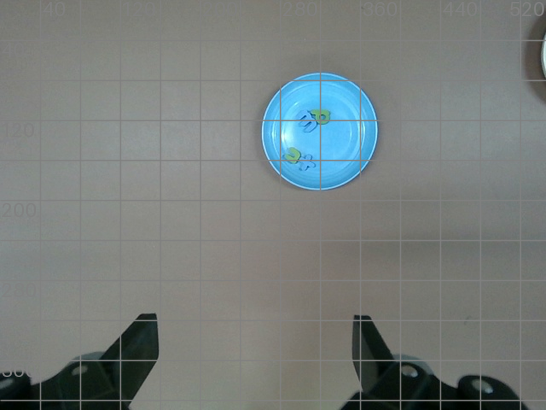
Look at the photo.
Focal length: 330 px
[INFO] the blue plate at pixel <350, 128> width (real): 20.2 cm.
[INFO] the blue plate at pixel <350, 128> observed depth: 58.2 cm.
